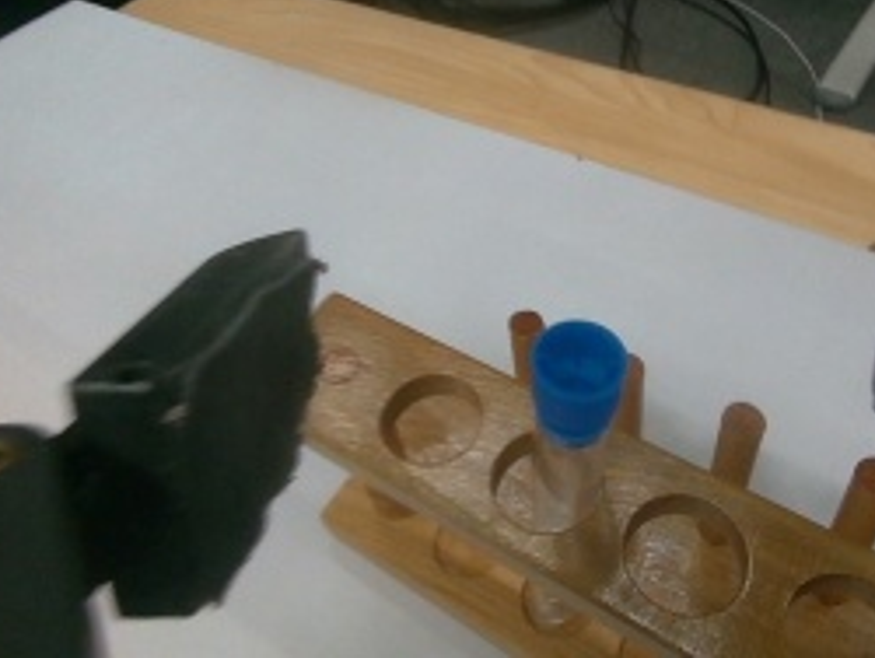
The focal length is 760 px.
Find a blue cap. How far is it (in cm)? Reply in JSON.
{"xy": [579, 358], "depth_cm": 12.7}
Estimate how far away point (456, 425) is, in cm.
16.9
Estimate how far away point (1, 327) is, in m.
0.315
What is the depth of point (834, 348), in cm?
26.8
